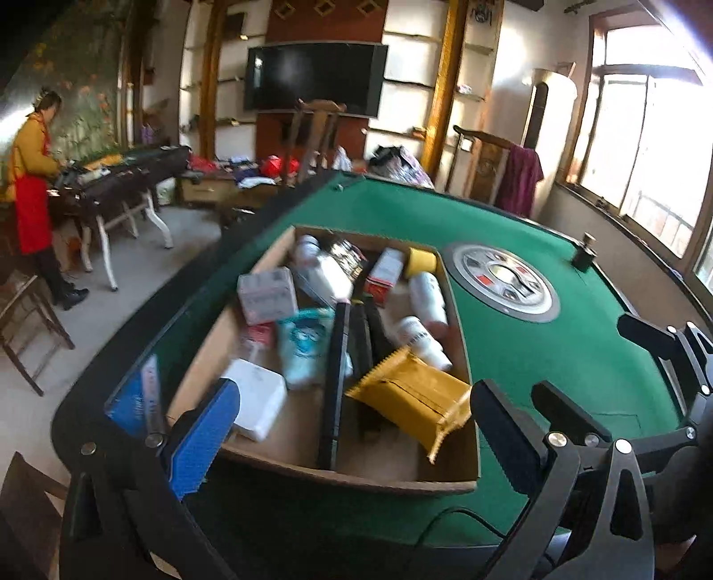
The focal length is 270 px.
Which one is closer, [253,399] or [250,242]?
[253,399]

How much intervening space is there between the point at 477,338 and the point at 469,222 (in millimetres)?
410

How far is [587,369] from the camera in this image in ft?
0.873

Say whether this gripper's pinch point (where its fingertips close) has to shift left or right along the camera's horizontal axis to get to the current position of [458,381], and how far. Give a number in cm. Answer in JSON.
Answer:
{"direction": "right", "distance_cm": 7.1}

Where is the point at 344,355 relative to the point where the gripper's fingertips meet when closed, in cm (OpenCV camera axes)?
(-0.9, 0.8, 8.1)

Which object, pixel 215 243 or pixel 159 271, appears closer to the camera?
pixel 215 243

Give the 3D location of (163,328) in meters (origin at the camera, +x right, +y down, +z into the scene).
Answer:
(-0.204, 0.030, 0.237)

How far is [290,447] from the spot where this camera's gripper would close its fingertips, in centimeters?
9.4

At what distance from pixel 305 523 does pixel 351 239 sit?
32.8cm

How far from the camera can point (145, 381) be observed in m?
0.190

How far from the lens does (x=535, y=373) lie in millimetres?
257

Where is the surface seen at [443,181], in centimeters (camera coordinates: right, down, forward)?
(76.0, -103.0, 214.8)

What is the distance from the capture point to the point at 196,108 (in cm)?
196.7

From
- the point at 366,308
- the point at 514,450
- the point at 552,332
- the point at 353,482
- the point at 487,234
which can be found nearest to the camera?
the point at 514,450

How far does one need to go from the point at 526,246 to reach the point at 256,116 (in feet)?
8.597

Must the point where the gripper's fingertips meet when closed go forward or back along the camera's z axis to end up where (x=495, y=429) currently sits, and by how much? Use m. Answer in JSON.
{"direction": "back", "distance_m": 0.049}

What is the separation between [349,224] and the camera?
48.2cm

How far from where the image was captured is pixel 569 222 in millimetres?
1497

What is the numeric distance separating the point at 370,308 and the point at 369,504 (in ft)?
0.604

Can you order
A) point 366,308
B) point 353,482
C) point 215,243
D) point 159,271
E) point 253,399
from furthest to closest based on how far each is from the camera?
point 159,271 > point 215,243 > point 366,308 > point 253,399 > point 353,482

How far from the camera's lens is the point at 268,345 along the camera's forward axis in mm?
233

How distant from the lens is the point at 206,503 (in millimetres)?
129

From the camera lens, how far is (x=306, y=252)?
0.309m

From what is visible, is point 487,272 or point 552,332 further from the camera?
point 487,272

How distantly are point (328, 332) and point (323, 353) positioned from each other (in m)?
0.023

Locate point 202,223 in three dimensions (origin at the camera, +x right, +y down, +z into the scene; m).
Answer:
(-1.302, -0.649, 2.005)

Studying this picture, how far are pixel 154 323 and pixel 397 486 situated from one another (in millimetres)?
280
